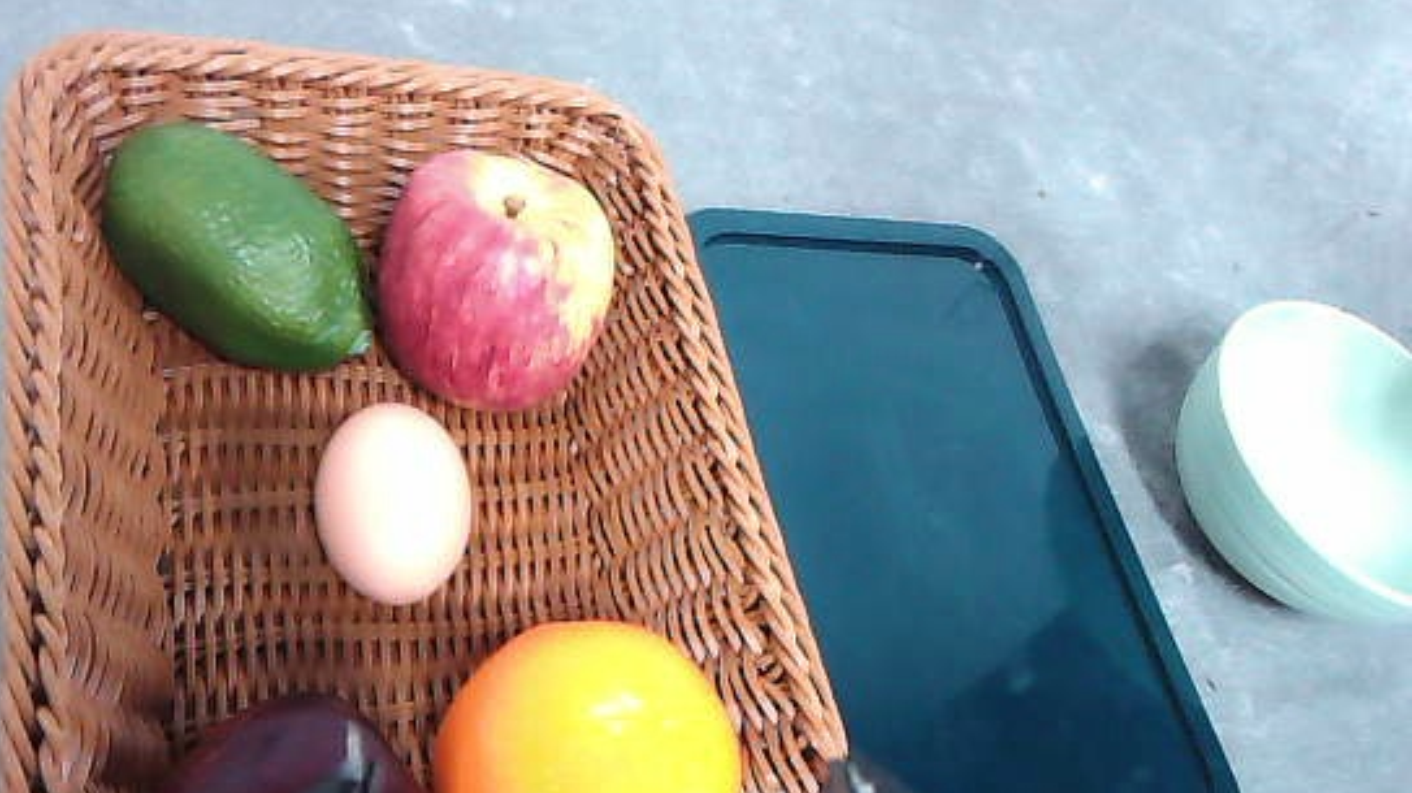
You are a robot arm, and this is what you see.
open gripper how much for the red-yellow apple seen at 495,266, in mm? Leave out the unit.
67

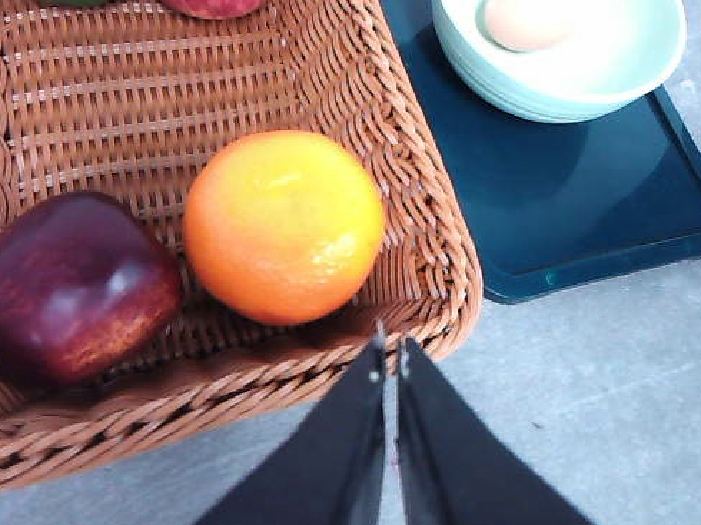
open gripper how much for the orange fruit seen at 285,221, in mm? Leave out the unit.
72

